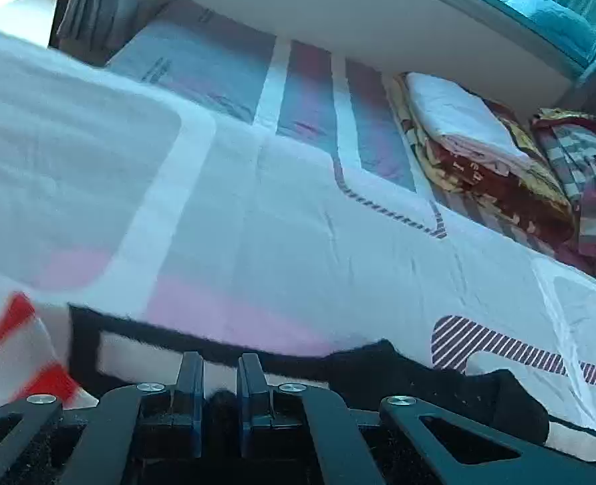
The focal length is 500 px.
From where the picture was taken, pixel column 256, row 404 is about 10.6 centimetres away.
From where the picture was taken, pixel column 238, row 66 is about 129.1 centimetres away.
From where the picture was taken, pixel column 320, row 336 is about 26.1 centimetres away.
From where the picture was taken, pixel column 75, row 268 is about 22.4 centimetres away.
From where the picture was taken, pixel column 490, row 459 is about 7.8 centimetres away.
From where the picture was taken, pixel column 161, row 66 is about 110.0 centimetres away.
